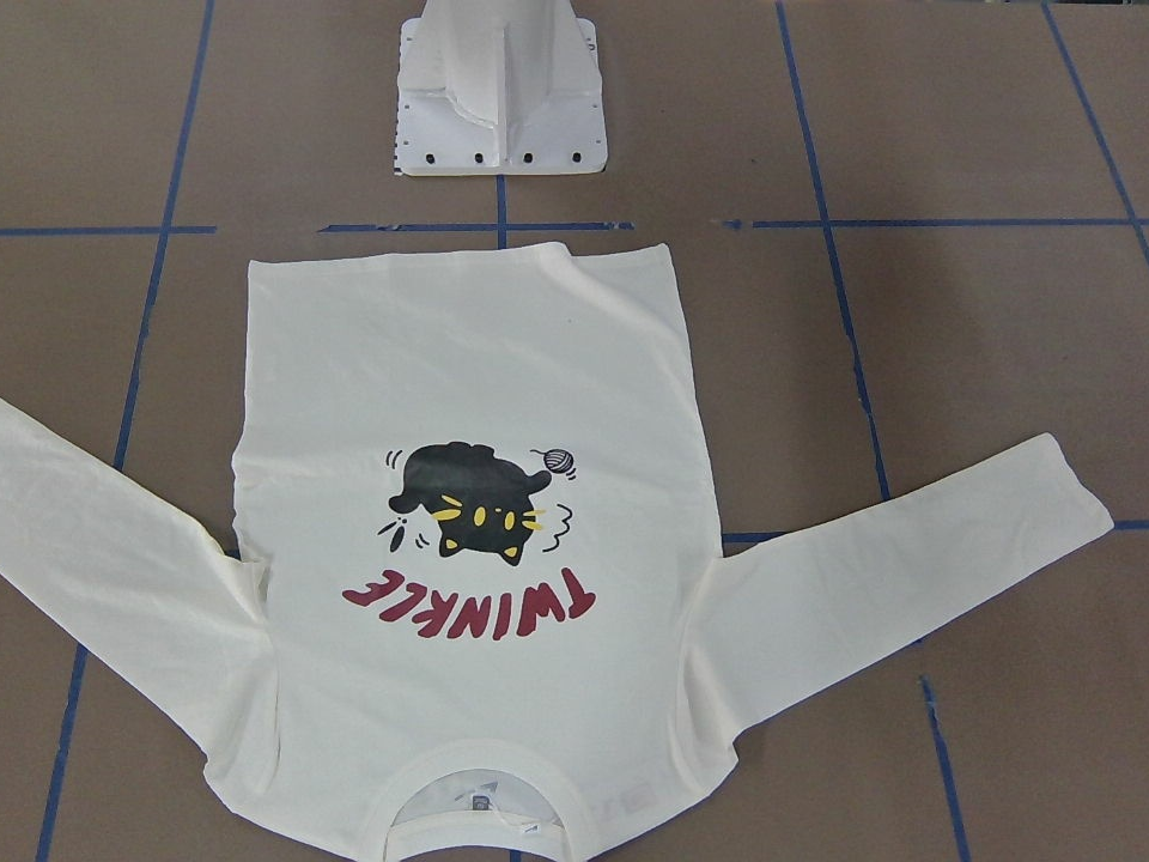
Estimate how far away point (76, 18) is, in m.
1.12
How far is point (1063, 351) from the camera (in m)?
0.96
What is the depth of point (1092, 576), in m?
0.85
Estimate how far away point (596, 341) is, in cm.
93.7
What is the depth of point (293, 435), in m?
0.87
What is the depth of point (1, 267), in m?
0.94
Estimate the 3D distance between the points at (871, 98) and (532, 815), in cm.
99.0
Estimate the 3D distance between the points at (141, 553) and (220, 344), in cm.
24.5
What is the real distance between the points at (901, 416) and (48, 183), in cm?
104.4
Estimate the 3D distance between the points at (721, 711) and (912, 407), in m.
0.41
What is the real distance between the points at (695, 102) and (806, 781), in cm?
83.9
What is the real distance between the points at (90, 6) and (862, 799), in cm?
134.6
